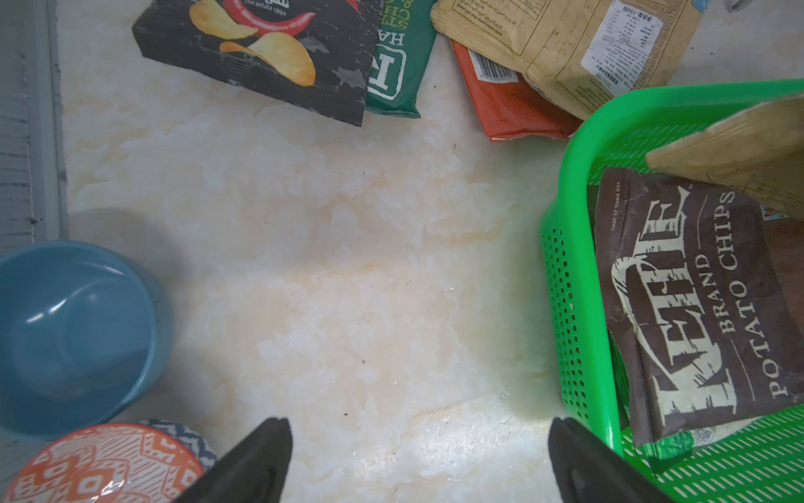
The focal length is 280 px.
Getting the blue bowl at (85, 306) to the orange-red bag at (515, 112) means moving it which way on screen, right or left?

right

Given that the dark green bag at (406, 34) won't move, must the blue bowl at (85, 306) go left or right to reach it?

right

Vertically in the frame, which direction is the blue bowl at (85, 306) from the orange-red bag at (515, 112): down or up?

down

Suppose the gripper extends 50 cm forward. Do the fingertips end up beyond the point level with the orange-red bag at (515, 112)? True or false?

true

Does the dark green bag at (406, 34) need to move down or up in the image so that it reaches the blue bowl at (85, 306)?

down

